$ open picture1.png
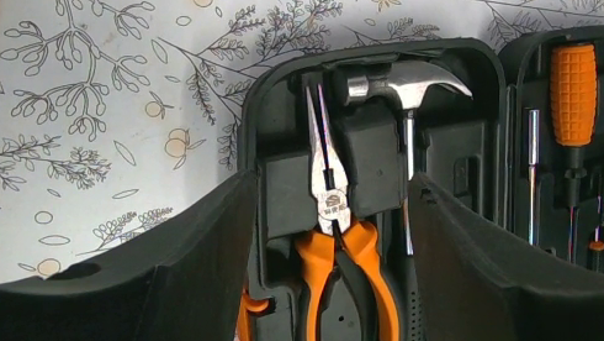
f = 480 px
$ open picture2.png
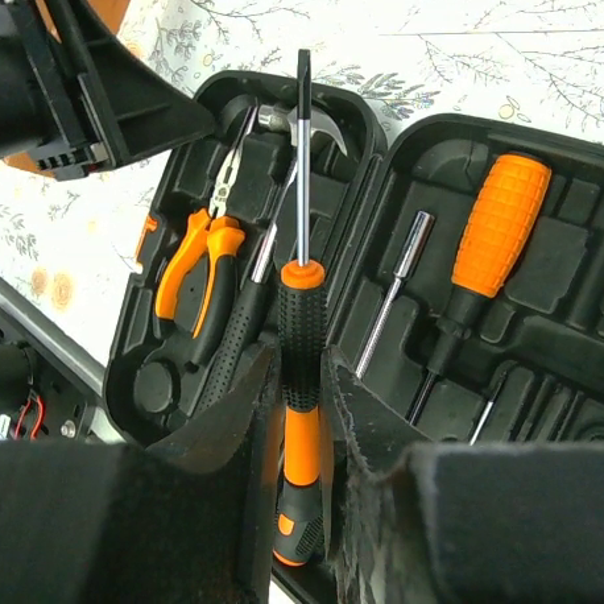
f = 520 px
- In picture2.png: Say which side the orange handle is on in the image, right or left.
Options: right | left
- right
